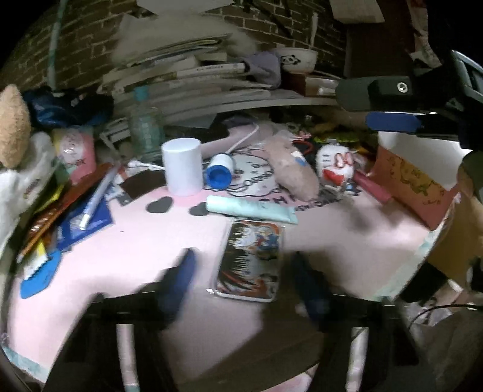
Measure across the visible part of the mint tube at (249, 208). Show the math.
True size ≈ 8.6 cm
Edge pixels: (205, 203), (296, 215)
Size in the image = √((296 - 205)² + (215 - 203)²) = 92 px
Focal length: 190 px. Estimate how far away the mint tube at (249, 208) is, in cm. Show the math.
Depth = focal length × true size / size in the image = 190 × 8.6 / 92 = 17.8 cm
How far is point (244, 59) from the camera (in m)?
0.280
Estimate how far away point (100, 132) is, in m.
0.217
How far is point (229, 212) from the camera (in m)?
0.165
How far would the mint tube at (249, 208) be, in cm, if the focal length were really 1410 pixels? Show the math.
Depth = focal length × true size / size in the image = 1410 × 8.6 / 92 = 131.8 cm
